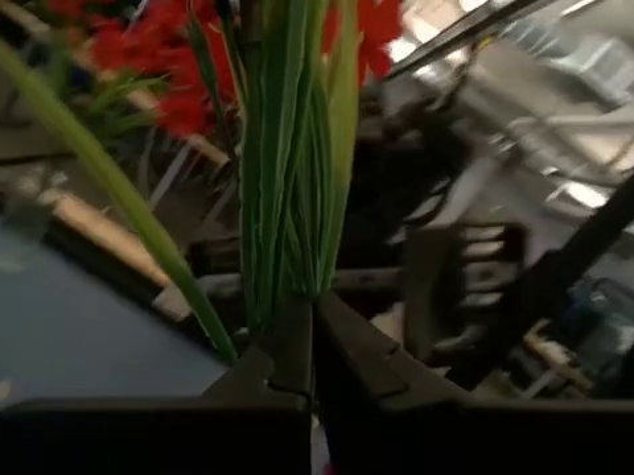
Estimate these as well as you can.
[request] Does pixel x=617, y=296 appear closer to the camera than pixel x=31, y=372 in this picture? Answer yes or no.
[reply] no
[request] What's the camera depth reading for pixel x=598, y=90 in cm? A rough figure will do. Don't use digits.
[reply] three hundred thirty-two centimetres
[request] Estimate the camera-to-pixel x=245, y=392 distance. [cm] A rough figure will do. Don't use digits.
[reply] six centimetres
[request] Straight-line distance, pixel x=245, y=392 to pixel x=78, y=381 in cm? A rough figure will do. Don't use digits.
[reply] forty-six centimetres
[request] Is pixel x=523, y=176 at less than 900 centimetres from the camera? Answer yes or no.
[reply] yes
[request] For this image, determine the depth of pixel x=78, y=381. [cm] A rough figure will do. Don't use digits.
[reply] forty-three centimetres
